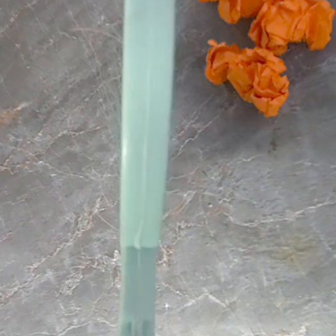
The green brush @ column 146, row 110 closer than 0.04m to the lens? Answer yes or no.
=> no
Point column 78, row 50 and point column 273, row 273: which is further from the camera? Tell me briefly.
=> point column 78, row 50
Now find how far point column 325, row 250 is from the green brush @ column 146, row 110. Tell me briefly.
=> It's about 0.162m.
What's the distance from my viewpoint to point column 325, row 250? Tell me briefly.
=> 0.217m.
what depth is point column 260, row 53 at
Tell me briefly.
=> About 0.214m.
